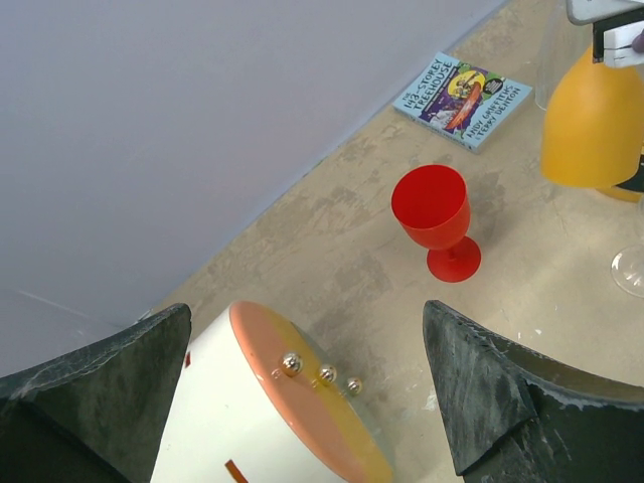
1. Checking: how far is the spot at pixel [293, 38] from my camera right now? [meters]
0.603 m
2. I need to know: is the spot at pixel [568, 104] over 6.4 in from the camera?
yep
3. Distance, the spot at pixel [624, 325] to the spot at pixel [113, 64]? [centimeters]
69.7 cm
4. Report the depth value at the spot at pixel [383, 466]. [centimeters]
37.5 cm
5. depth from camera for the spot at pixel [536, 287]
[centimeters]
49.6 cm
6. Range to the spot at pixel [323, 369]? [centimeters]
40.9 cm
